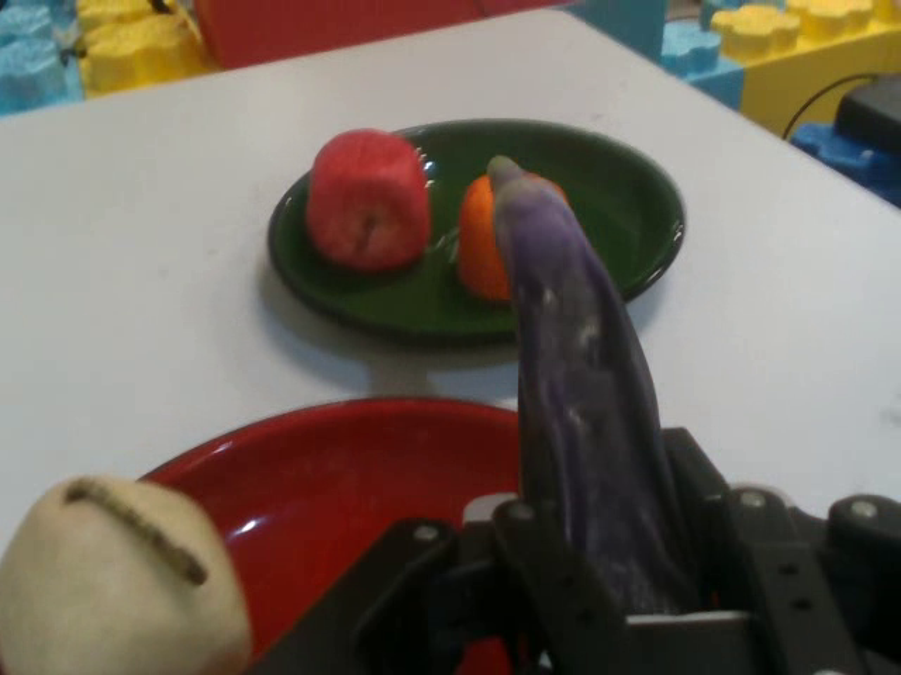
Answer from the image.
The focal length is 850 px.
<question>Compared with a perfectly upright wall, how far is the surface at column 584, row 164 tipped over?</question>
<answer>50°.</answer>
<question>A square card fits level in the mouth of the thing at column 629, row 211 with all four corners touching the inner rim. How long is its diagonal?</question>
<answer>20.3cm.</answer>
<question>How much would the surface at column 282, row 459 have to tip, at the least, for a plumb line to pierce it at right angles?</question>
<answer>64°.</answer>
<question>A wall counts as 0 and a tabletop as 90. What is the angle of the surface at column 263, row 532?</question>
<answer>69°.</answer>
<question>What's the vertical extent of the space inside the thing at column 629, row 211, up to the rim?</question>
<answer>3.0cm.</answer>
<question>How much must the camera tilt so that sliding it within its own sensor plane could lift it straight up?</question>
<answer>39°.</answer>
